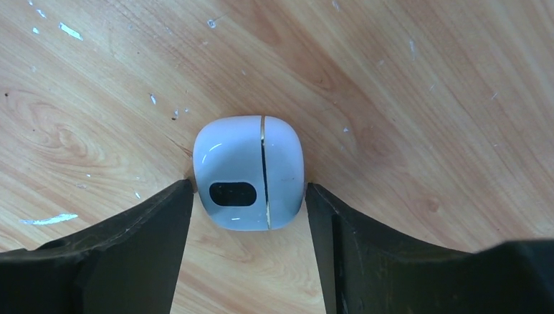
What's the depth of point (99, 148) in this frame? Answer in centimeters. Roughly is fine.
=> 14 centimeters
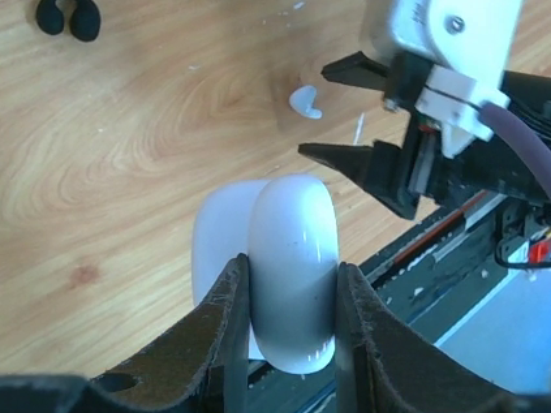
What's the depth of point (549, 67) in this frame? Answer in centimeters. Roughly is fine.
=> 55 centimeters
